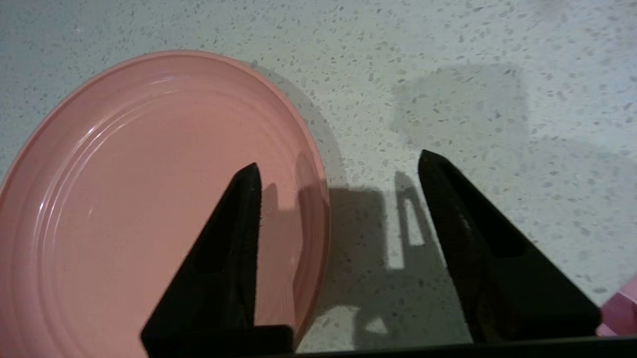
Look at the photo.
How far away from the viewer does the pink plate at <150, 198> sit?
[a] 29.6 centimeters [b] 46.5 centimeters [c] 12.0 centimeters [d] 18.9 centimeters
d
How far into the scene is the point at <478, 134>, counting from the camera?
[a] 61.2 centimeters [b] 31.5 centimeters [c] 16.3 centimeters
c
Distance of the point at <512, 298> from the lens?
[a] 3.3 centimeters [b] 4.8 centimeters [c] 7.0 centimeters [d] 2.3 centimeters
c
What depth would a depth sensor at the camera report for the point at <447, 302>?
[a] 7.5 centimeters [b] 14.8 centimeters
b
depth from camera for the point at <585, 229>
[a] 14.3 centimeters [b] 6.8 centimeters [c] 3.2 centimeters
a
how far away is the point at <113, 155> from the camera in this shot
[a] 57.9 centimeters [b] 98.9 centimeters [c] 34.0 centimeters [d] 19.9 centimeters
d
Where along the depth axis is the point at <607, 179>, counting from the camera?
[a] 14.6 centimeters [b] 24.0 centimeters
a
